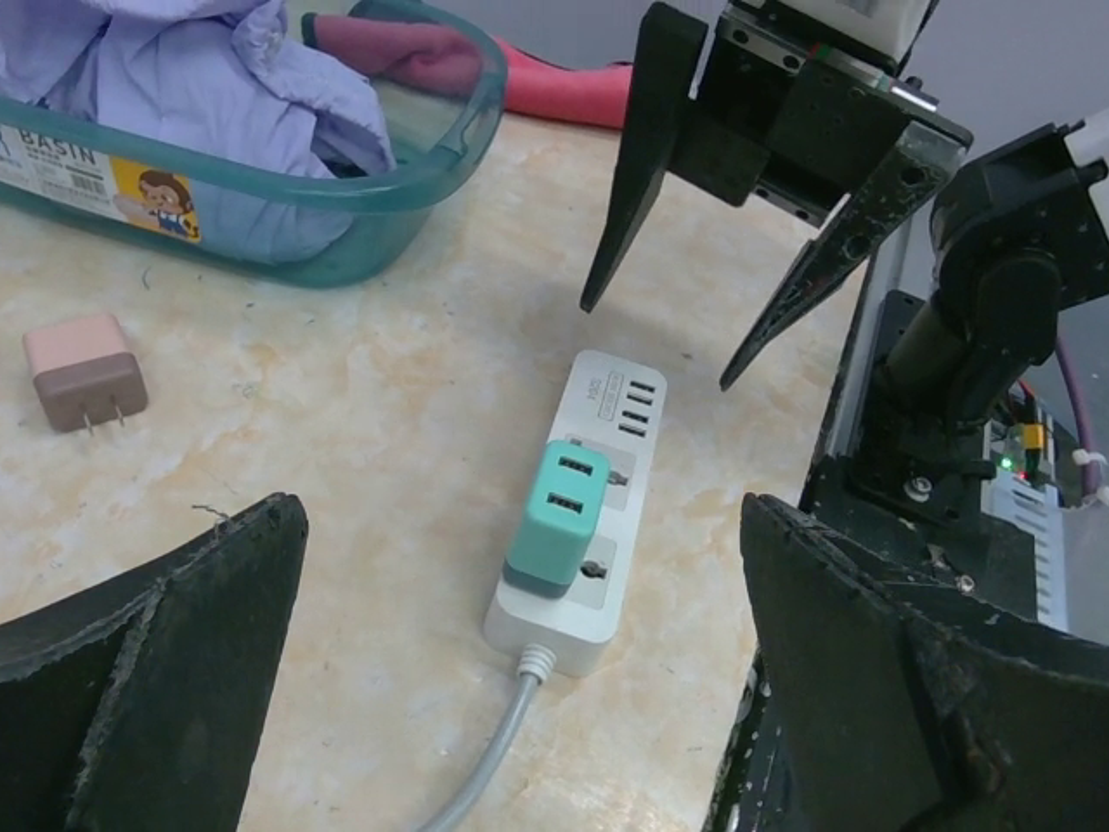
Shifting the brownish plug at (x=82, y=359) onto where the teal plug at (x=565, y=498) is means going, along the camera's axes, 20.8 centimeters right, 5.4 centimeters down and 6.3 centimeters back.
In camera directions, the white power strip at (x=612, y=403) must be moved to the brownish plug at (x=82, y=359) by 23.7 centimeters left, 1.8 centimeters up and 3.7 centimeters back.
